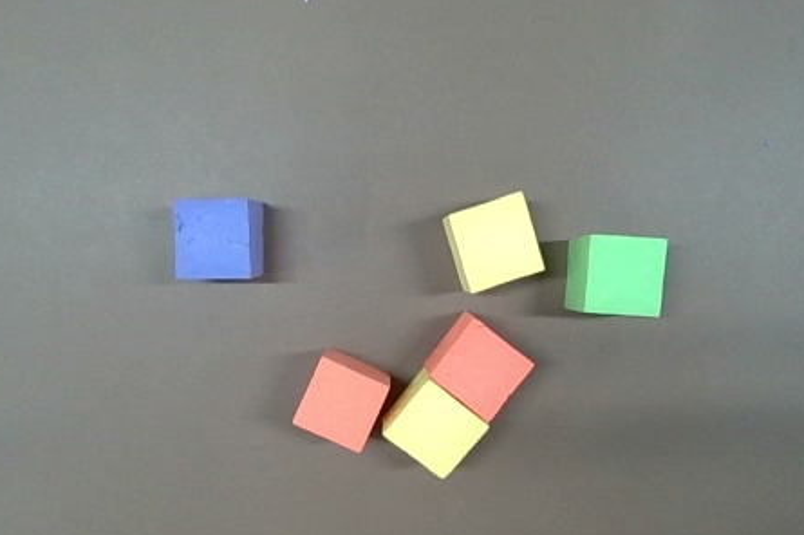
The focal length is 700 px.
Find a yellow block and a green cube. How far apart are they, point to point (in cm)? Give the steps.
Yellow block: pixel (494, 243), depth ~ 54.2 cm
Green cube: pixel (615, 270), depth ~ 54.3 cm
Gap across the image ~ 9.7 cm
Depth gap = 54.3 - 54.2 = 0.1 cm
Straight-line distance = sqrt(gap across the image**2 + depth gap**2) = sqrt(9.7**2 + 0.1**2) = 9.7 cm
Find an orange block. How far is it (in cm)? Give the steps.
Position in the image: (345, 396)
Opposite edges: (310, 384), (379, 416)
Apparent size = sqrt((379 - 310)**2 + (416 - 384)**2) = 76 px
Actual size ~ 6.0 cm
Distance = focal length * actual size / apparent size = 700 * 6.0 / 76 = 55.3 cm
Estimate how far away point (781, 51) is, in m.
0.576
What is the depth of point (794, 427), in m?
0.621
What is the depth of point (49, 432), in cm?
62.4
